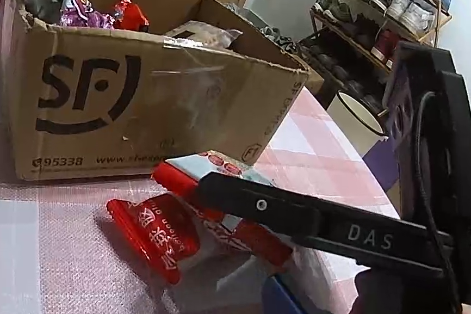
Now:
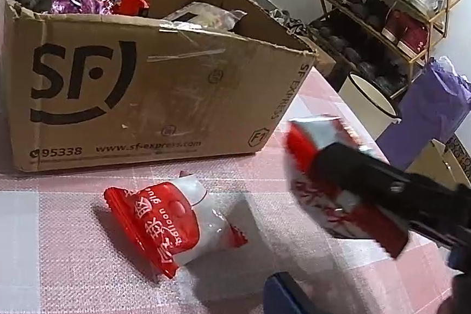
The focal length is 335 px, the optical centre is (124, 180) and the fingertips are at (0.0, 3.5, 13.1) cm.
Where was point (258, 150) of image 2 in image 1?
[250, 165]
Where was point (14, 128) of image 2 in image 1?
[17, 137]
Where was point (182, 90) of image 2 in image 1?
[181, 104]
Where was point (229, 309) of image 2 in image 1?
out of view
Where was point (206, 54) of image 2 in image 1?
[206, 70]
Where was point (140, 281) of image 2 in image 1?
[139, 290]
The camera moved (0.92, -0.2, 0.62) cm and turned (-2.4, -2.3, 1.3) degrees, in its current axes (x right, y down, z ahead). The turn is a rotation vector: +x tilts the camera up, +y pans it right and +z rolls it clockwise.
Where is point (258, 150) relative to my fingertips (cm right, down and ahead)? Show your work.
In image 1: (250, 165)
Lens distortion: small
Corrected for the turn = (250, 165) rotated by (2.4, 2.3, -1.3) degrees = (265, 147)
Disparity in x = 265 - 258 = 7 px, too small to triangulate
Depth by eye ≈ 31.4 cm
Right of the camera ≈ 13.4 cm
Down from the camera ≈ -3.0 cm
From the fingertips = (right, down, depth) - fingertips = (13.4, -3.0, 31.4) - (0.0, 3.5, 13.1) = (13.4, -6.5, 18.3) cm
Is that point where the fingertips would close? no
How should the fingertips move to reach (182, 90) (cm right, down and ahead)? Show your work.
In image 1: (181, 104)
Lens distortion: small
Corrected for the turn = (181, 104) rotated by (2.4, 2.3, -1.3) degrees = (194, 87)
Disparity in x = 194 - 182 = 12 px
Pixels from centre = 194 - 124 = 70 px
Depth = (focal length × move right - pixels from centre × move ahead) / disparity = (335 × 0.92 - 70 × 0.62) / 12 = (308.2 - 43.4) / 12 = 264.8 / 12 = 22.1 cm
Right of the camera ≈ 4.0 cm
Down from the camera ≈ -6.1 cm
From the fingertips = (right, down, depth) - fingertips = (4.0, -6.1, 22.1) - (0.0, 3.5, 13.1) = (4.0, -9.6, 9.0) cm
Is that point where the fingertips would close? no
